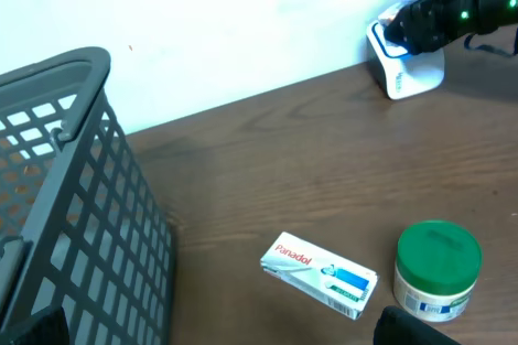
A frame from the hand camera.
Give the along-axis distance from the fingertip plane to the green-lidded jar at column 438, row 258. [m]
~0.183 metres

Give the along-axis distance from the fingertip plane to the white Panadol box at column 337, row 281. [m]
~0.229 metres

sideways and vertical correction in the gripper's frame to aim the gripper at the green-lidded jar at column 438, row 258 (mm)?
right by 187 millimetres, down by 110 millimetres

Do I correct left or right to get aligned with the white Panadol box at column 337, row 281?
right

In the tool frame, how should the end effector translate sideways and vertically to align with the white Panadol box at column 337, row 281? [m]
right by 0.122 metres, down by 0.172 metres

